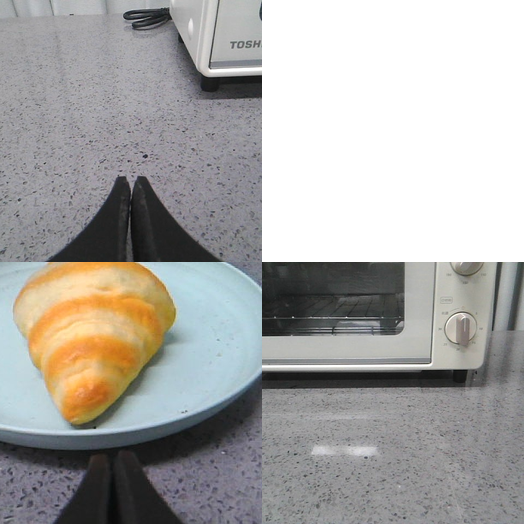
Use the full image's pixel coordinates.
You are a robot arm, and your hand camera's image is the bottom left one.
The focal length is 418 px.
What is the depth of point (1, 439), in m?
0.172
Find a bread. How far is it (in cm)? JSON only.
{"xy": [93, 326], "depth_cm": 19.3}
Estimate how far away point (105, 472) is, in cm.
10.0
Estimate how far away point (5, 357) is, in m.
0.231
